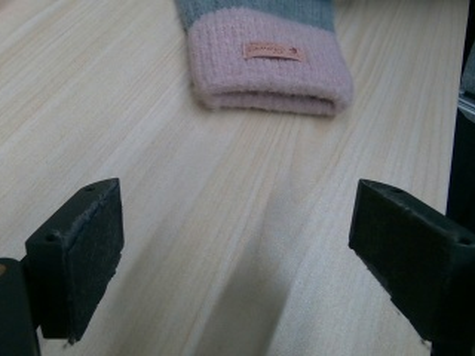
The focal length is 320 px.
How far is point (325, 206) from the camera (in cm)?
14.4
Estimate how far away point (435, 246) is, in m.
0.068
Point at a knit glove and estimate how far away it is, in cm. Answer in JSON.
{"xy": [267, 63], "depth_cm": 15.8}
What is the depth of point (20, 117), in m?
0.140
